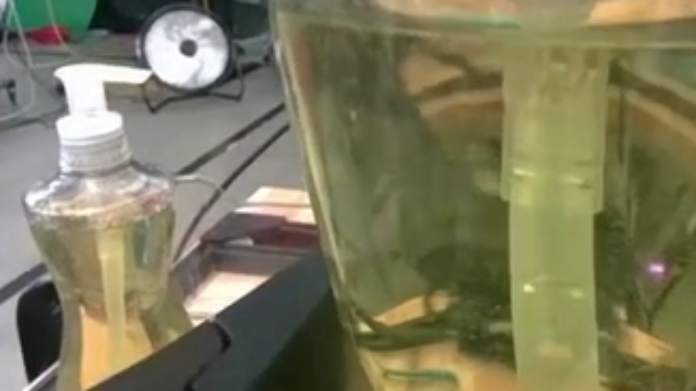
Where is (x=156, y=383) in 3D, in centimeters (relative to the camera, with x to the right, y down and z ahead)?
(-1.7, 1.7, 6.5)

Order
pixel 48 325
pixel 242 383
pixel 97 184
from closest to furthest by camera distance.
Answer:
pixel 242 383, pixel 97 184, pixel 48 325

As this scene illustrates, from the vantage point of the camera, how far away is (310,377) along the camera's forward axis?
79 millimetres

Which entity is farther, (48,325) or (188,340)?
(48,325)

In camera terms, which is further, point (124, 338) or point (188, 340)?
point (124, 338)

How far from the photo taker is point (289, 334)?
0.244ft

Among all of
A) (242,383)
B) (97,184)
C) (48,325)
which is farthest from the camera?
(48,325)

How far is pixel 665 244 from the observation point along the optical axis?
65 mm

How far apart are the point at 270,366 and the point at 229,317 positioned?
13 millimetres

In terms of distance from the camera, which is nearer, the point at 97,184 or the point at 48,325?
the point at 97,184

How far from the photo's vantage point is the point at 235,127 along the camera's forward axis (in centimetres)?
366.5

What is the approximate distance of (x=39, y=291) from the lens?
0.559m

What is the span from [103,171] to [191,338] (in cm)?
25.9

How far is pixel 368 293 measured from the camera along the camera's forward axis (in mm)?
77

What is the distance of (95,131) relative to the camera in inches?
12.25

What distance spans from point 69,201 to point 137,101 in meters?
3.935

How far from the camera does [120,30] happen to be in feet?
16.851

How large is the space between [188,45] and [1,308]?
6.438 ft

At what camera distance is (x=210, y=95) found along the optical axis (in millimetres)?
4095

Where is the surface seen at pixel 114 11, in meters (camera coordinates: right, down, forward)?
(-1.641, -1.314, 5.094)

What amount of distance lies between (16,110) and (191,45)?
1039 millimetres

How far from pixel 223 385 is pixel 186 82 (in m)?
3.953

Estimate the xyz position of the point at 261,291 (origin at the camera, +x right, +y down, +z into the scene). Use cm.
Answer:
(-1.0, 1.1, 8.6)
